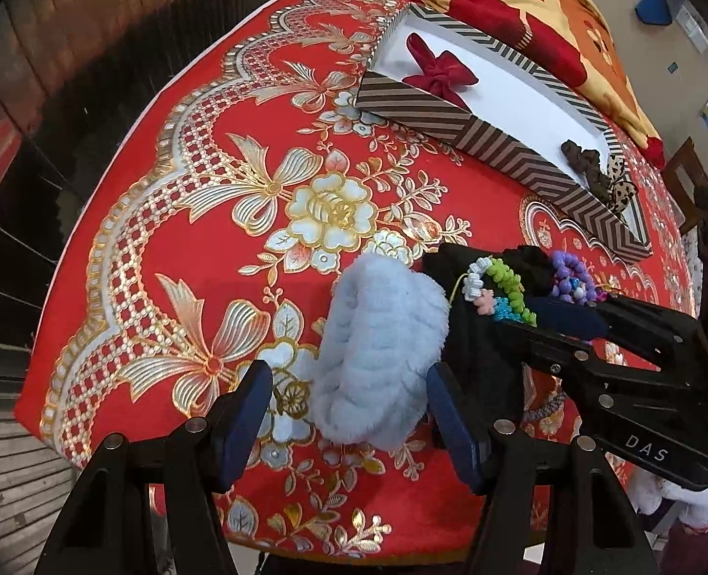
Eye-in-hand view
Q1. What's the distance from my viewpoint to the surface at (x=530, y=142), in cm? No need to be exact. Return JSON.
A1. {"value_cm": 23}

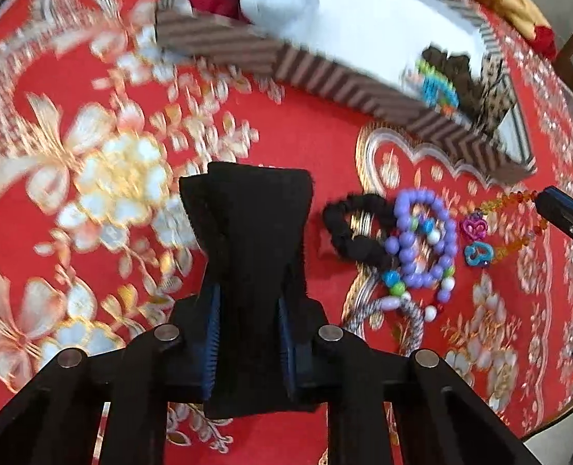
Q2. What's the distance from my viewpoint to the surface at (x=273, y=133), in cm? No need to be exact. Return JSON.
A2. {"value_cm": 18}

